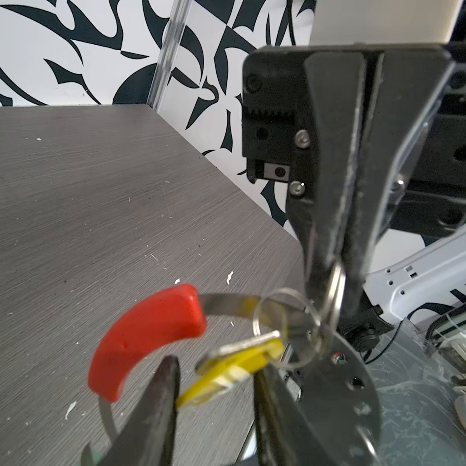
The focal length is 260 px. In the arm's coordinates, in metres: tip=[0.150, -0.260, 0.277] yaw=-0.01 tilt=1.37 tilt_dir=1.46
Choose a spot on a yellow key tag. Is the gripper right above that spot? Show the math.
Yellow key tag: at (234, 369)
Spot straight below the gripper: (212, 373)
Offset right in the image ≈ -0.002 m
Offset up in the image ≈ -0.007 m
Image right, in the arm's axes = (cos(yaw), sin(yaw)) = (cos(-0.01), sin(-0.01)) = (1.000, -0.010)
Image up, in the arm's axes = (-sin(yaw), cos(yaw)) = (0.010, 1.000)
Move = offset right × image right + offset up × image up = -0.002 × (1.000, -0.010) + (-0.007) × (0.010, 1.000) = (-0.002, -0.007) m
New position = tip + move = (0.150, -0.260) + (-0.002, -0.007) = (0.148, -0.267) m
Distance to move = √((-0.002)² + (-0.007)²) = 0.007 m
Lined up (within 0.02 m)? 0.007 < 0.02, so yes
